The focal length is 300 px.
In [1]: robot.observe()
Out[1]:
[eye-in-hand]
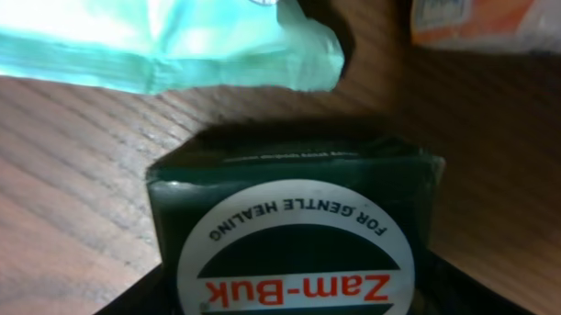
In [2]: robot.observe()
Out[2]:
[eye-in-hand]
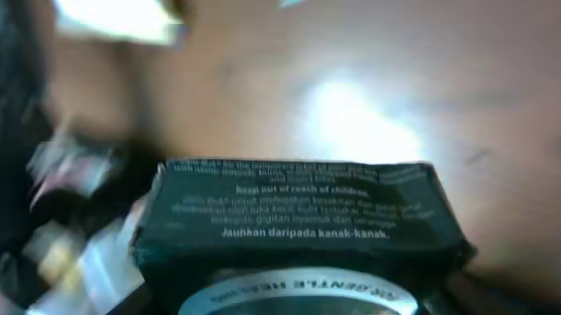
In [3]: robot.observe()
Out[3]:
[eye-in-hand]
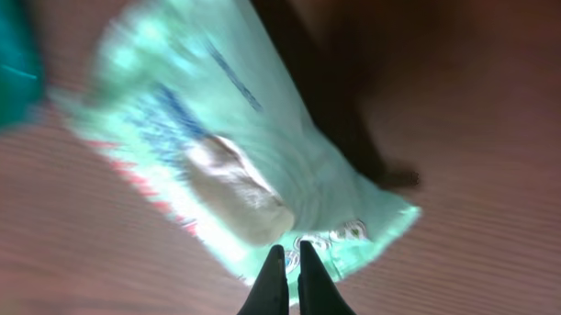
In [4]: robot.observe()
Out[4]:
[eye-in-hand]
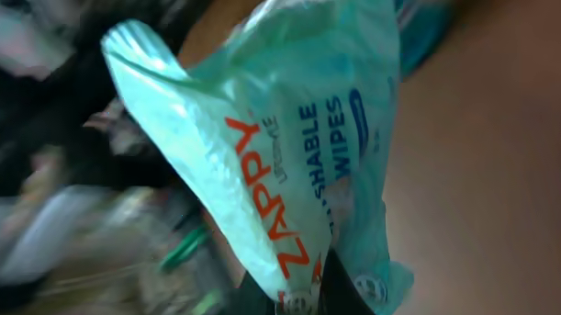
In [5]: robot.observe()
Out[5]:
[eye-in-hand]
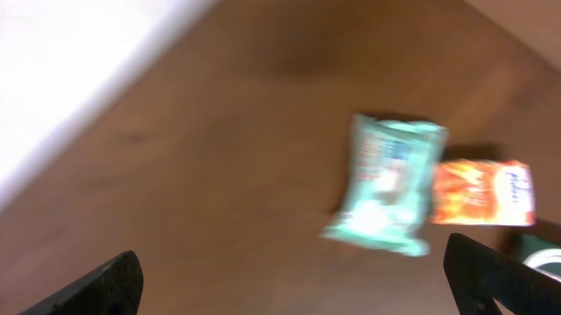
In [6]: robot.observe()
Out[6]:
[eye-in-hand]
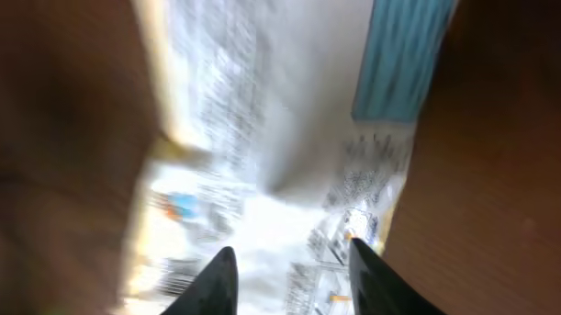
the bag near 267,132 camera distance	0.151 meters.
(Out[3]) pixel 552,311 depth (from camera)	0.148 meters.
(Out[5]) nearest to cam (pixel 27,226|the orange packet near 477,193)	The orange packet near 477,193.
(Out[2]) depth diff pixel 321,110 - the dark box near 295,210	0.255 meters.
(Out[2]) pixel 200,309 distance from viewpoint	0.065 meters.
